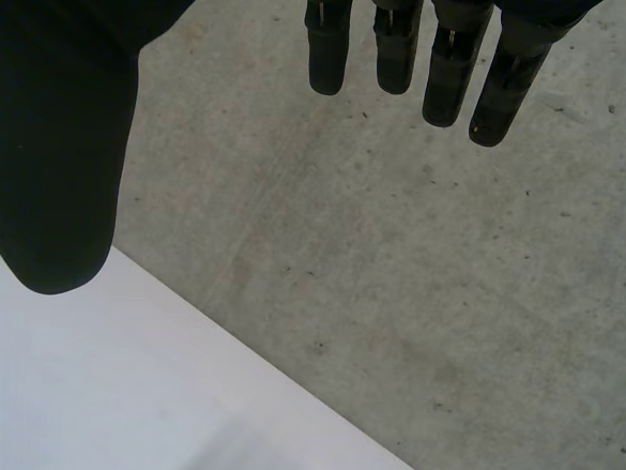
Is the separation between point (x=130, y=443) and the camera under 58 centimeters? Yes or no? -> yes
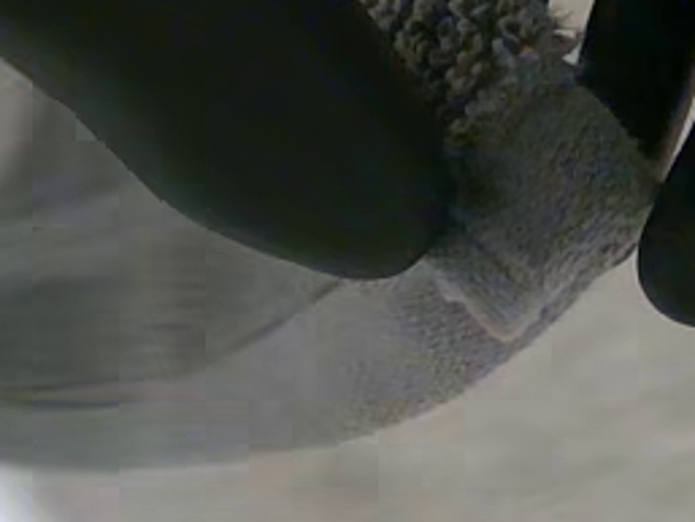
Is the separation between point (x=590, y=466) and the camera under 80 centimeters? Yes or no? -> yes
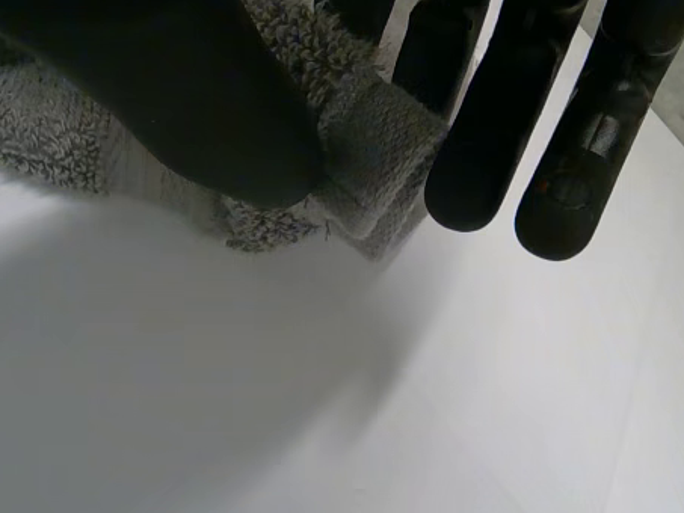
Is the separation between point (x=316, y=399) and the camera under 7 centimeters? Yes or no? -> no
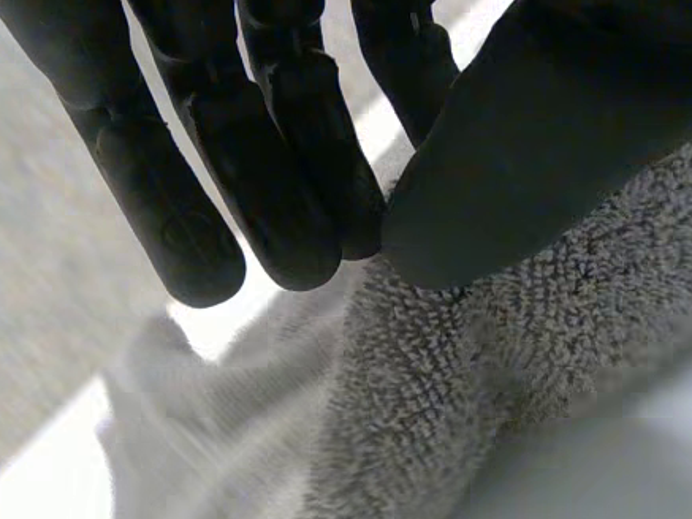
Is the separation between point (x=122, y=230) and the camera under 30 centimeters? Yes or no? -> no
